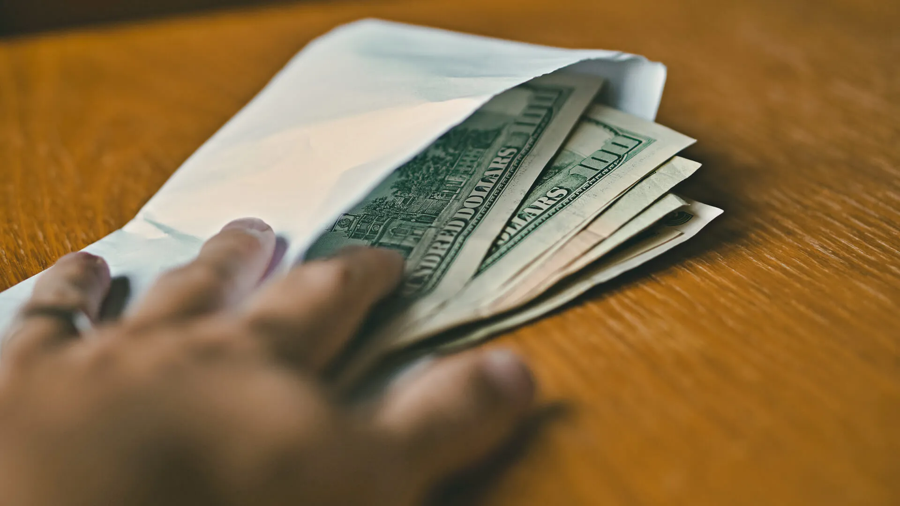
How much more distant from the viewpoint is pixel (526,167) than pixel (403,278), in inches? 1.6 inches.
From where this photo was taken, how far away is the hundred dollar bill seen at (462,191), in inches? 9.3 inches.
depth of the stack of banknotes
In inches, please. 8.7 inches.
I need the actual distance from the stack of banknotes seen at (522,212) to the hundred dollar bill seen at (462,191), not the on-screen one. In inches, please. 0.9 inches.
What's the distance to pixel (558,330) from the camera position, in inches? 7.5 inches.
